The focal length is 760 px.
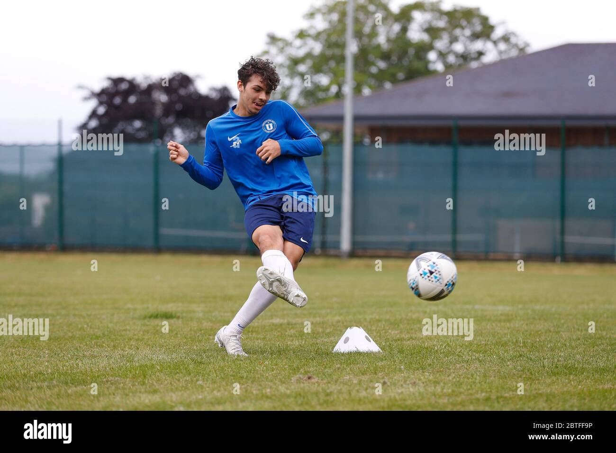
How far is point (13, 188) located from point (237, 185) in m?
17.2

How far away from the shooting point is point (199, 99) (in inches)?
1337

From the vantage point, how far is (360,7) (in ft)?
135

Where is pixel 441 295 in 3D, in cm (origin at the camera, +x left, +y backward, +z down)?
(-106, -606, 55)

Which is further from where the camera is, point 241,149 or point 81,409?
point 241,149

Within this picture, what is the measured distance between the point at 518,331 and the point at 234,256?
45.1 ft

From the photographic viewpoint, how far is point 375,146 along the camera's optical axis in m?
19.8

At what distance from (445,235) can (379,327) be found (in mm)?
12868

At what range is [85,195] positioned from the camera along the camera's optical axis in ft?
69.8

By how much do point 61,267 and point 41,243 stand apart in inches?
178

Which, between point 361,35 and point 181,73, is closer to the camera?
point 181,73

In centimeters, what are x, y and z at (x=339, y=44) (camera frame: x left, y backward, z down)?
(-159, -3894, -930)

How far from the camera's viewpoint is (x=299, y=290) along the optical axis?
5109 millimetres

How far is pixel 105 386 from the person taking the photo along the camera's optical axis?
449 centimetres

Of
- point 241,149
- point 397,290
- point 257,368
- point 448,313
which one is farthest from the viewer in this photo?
point 397,290

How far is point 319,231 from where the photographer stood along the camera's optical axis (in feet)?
66.4

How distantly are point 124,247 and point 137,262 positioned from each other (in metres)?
2.02

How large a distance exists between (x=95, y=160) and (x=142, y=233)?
2420 millimetres

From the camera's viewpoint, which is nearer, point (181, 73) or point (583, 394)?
point (583, 394)

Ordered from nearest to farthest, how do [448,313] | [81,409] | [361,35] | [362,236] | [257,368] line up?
[81,409]
[257,368]
[448,313]
[362,236]
[361,35]

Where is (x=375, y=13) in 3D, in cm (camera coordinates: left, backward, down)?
(-366, -4150, -1159)

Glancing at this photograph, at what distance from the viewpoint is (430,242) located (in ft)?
65.4
